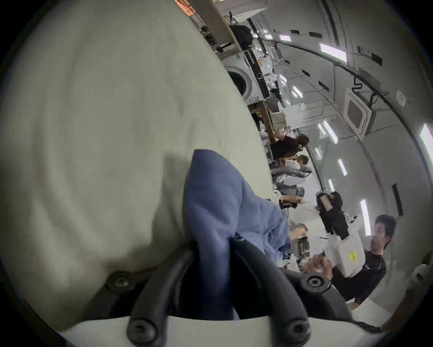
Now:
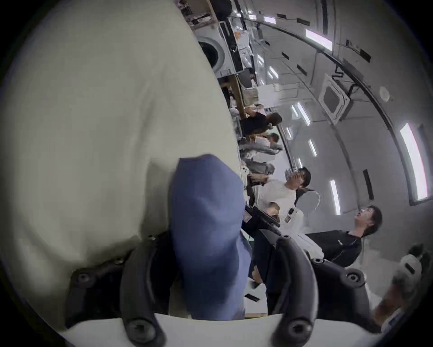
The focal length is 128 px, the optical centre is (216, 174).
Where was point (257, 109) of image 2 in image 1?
[286, 132]
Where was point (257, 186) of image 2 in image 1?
[288, 209]
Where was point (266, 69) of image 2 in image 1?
[289, 89]
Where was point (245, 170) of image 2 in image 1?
[277, 194]
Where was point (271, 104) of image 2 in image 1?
[299, 125]
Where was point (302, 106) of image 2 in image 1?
[328, 124]
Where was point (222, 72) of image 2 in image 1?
[251, 99]
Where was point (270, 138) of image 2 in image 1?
[300, 161]
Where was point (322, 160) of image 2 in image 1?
[352, 179]
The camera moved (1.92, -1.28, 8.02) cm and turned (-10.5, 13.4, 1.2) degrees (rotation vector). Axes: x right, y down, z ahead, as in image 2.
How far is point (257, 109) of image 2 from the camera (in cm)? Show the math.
Match in image 1: (286, 132)
Lens distortion: too large to triangulate
Depth by eye ~ 156.9 cm
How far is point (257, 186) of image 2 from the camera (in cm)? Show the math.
Match in image 1: (288, 209)
Lens distortion: too large to triangulate
Depth by eye ~ 131.0 cm
